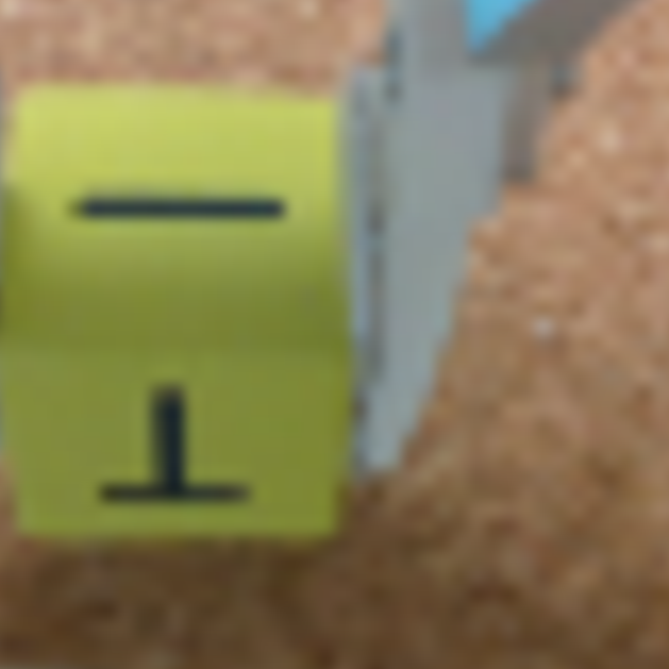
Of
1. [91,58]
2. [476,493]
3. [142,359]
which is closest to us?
[142,359]

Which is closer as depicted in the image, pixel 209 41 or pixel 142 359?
pixel 142 359

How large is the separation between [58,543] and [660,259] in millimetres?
83

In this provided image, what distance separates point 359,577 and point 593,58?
0.085 meters

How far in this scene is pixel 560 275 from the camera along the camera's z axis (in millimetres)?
222

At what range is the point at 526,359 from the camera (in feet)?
0.704

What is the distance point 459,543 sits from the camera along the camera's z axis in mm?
201

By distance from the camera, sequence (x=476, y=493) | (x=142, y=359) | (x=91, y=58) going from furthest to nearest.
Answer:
(x=91, y=58) → (x=476, y=493) → (x=142, y=359)

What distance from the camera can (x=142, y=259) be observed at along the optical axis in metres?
0.187

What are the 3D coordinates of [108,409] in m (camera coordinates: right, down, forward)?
(-0.025, 0.008, 0.192)

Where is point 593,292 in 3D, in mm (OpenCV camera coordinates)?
(32, -5, 220)

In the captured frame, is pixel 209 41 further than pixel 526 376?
Yes

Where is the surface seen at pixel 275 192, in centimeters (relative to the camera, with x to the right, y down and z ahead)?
(-0.6, -1.6, 19.2)

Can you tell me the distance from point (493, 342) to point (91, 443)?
0.052 meters

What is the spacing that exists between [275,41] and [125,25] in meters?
0.022

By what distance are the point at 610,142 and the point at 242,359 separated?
0.074m

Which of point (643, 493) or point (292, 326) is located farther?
point (643, 493)

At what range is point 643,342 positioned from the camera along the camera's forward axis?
21.6cm

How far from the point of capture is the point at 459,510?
7.99 inches

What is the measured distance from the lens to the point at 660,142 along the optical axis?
0.235 metres

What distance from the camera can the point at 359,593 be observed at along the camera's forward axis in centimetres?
19.7

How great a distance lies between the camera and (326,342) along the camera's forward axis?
0.602 ft

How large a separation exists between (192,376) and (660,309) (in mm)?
64
